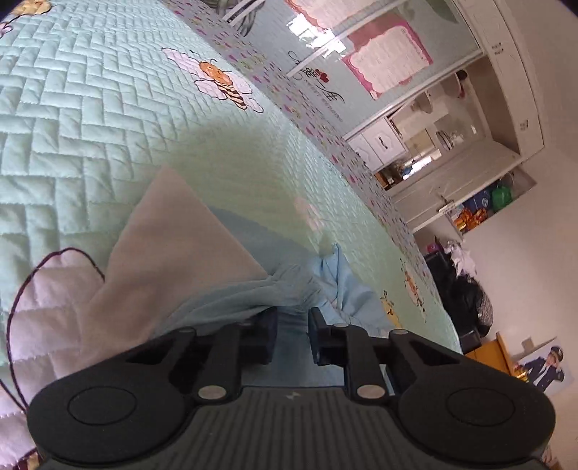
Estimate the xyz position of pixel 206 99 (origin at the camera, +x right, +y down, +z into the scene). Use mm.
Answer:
(-89, -160, 244)

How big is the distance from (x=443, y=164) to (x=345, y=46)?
184.7 cm

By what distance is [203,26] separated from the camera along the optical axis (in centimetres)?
44.6

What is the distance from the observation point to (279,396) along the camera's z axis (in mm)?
60

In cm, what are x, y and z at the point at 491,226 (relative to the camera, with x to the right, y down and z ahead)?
(188.0, -23.5, 202.8)

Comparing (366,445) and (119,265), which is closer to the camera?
(366,445)

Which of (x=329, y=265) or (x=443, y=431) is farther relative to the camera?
(x=329, y=265)

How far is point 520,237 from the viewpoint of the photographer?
1.727m

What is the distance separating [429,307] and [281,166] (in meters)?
0.567

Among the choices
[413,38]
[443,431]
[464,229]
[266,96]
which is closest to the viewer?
[443,431]

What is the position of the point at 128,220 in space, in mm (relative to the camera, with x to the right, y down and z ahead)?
(-75, -14, 109)

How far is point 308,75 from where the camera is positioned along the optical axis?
1.666 metres

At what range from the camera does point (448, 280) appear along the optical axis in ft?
5.486

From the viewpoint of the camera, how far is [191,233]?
0.122 m

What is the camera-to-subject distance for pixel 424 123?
7.878 ft

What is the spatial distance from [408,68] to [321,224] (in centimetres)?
204.3

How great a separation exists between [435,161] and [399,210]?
83.8cm

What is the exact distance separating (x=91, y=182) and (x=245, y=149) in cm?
17.3

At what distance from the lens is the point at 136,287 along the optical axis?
94 mm

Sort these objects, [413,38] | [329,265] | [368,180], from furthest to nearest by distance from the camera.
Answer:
[413,38] > [368,180] > [329,265]

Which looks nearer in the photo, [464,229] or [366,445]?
[366,445]

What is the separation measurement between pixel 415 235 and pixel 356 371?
8.583ft

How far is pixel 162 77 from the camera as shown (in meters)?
0.196
